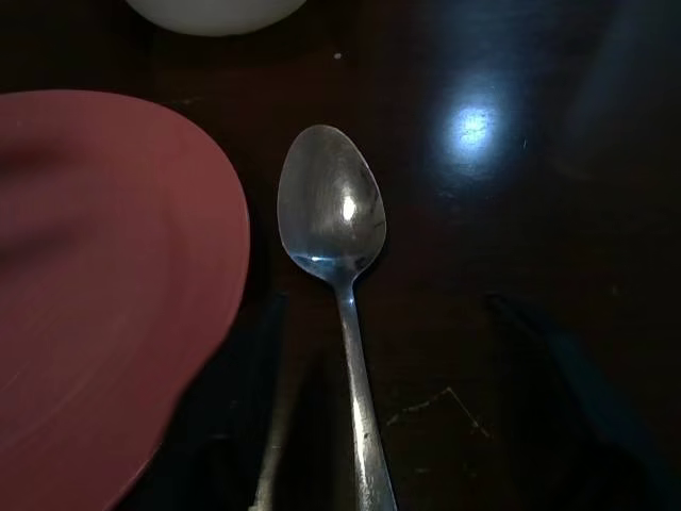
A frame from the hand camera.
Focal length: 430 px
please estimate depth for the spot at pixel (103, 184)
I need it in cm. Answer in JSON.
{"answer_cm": 18}

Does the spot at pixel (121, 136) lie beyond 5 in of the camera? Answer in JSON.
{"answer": true}

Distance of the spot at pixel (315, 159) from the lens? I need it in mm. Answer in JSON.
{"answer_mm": 172}

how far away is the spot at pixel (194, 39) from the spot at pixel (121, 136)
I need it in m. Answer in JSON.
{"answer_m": 0.10}

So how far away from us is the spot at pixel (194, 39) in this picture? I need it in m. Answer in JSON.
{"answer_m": 0.25}

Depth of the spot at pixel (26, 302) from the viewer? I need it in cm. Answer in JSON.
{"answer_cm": 15}

